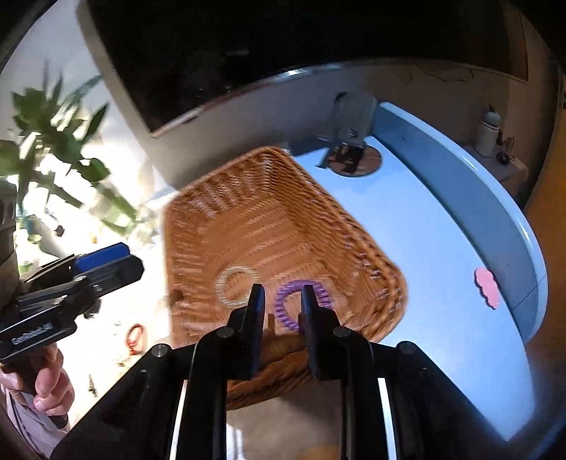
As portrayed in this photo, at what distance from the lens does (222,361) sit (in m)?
0.065

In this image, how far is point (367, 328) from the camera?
130 millimetres

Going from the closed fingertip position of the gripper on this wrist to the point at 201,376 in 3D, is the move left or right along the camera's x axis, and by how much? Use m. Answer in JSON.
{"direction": "left", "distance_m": 0.027}

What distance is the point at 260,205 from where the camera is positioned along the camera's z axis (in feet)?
1.036

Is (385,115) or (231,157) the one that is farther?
(231,157)

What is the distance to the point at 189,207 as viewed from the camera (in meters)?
0.310

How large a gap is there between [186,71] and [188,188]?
0.576 ft

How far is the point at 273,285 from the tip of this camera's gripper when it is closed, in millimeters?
97

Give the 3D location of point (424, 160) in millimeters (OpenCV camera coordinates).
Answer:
(207, -108, 252)

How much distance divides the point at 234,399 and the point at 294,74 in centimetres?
35.4

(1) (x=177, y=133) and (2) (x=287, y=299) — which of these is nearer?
(2) (x=287, y=299)

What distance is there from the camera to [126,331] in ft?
0.850

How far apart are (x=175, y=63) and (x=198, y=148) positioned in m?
0.214

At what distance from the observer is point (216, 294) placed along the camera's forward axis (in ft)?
0.768

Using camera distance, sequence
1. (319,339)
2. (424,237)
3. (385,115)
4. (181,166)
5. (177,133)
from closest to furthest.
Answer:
(319,339)
(424,237)
(385,115)
(177,133)
(181,166)

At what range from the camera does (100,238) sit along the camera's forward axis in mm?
453

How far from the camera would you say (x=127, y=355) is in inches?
9.13

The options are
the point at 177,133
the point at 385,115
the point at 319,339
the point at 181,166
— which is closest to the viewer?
the point at 319,339

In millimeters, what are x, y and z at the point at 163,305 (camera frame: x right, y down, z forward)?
(-173, 103, 270)

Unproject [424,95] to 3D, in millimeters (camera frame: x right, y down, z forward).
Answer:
(331, -323, 344)

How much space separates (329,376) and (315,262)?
170mm

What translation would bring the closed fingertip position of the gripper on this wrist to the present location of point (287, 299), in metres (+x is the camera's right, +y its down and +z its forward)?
(0.004, 0.027, 0.077)

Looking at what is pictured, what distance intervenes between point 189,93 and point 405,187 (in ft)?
1.098

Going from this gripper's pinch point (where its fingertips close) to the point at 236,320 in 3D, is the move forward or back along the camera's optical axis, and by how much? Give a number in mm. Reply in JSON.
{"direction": "back", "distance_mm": 40}

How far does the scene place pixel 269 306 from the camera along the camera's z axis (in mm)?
207

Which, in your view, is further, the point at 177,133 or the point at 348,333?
the point at 177,133

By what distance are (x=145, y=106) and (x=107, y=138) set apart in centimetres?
19.8
